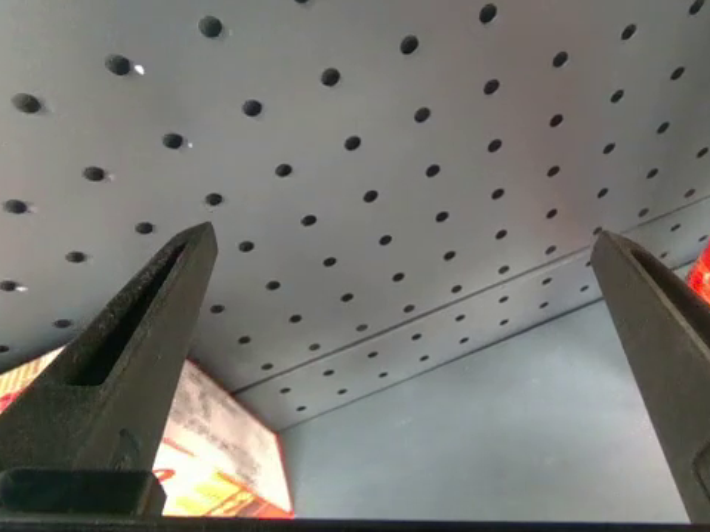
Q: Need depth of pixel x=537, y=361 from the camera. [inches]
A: It's 10.7 inches away.
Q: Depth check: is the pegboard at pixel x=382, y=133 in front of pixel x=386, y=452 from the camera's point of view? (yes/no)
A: yes
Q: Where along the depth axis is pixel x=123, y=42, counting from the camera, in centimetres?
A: Somewhere near 12.1 centimetres.
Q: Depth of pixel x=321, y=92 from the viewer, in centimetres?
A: About 14.7 centimetres.
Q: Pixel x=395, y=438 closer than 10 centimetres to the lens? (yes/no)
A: no
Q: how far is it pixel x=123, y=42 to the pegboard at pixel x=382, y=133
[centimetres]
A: approx 7.9 centimetres
